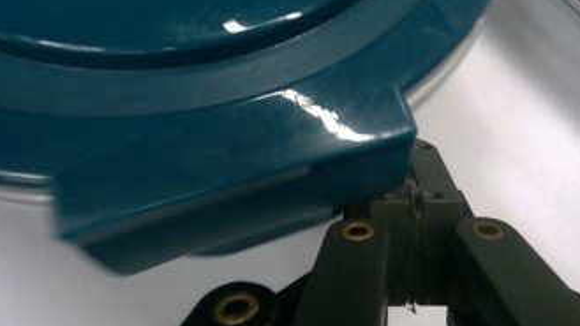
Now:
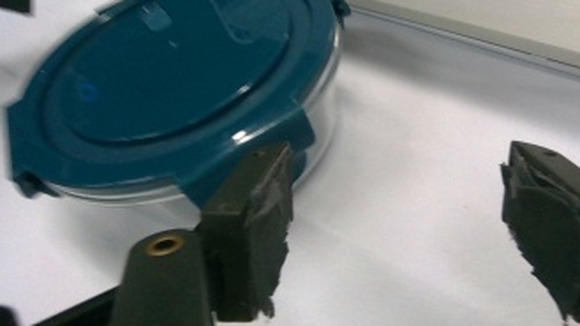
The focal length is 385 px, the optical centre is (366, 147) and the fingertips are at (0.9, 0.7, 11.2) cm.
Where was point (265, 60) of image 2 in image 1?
out of view
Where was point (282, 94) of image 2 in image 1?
[376, 69]
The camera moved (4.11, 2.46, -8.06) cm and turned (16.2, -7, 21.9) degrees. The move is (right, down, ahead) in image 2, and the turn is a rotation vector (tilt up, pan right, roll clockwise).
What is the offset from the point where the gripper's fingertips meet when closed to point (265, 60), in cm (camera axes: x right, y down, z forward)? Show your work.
In image 1: out of view, so can't triangulate
Depth ≈ 16.1 cm
Right of the camera = (x - centre x) * depth / focal length = (265 - 366) * 16.1 / 385 = -4.2 cm
Down from the camera = (y - centre y) * depth / focal length = (60 - 147) * 16.1 / 385 = -3.6 cm
Offset = (right, down, depth) - fingertips = (-4.2, -3.6, 16.1) - (0.9, 0.7, 11.2) = (-5.1, -4.3, 4.9) cm
Between the fingers? no
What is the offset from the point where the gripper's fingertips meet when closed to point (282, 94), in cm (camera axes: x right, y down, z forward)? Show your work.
In image 1: (376, 69)
Lens distortion: small
With the camera's turn undone = (376, 69) rotated by (-16.2, 7, -21.9) degrees = (413, 169)
Parallax in x = 413 - 282 = 131 px
Pixels from centre = 413 - 366 = 47 px
Depth = (focal length * move right - pixels from centre * move ahead) / parallax = (385 * 4.11 - 47 * (-8.06)) / 131 = (1582.35 - (-378.82)) / 131 = 1961.17 / 131 = 15.0 cm
Right of the camera = (x - centre x) * depth / focal length = (282 - 366) * 15.0 / 385 = -3.3 cm
Down from the camera = (y - centre y) * depth / focal length = (94 - 147) * 15.0 / 385 = -2.1 cm
Offset = (right, down, depth) - fingertips = (-3.3, -2.1, 15.0) - (0.9, 0.7, 11.2) = (-4.2, -2.8, 3.8) cm
Between the fingers? no
